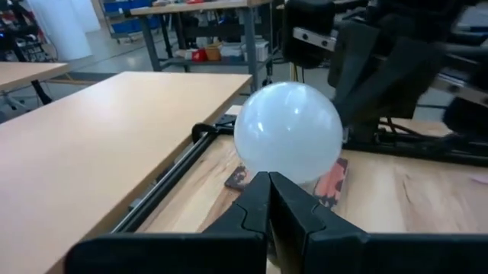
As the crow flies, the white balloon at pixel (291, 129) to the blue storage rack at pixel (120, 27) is 6288mm.
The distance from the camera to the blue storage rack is 5254mm.
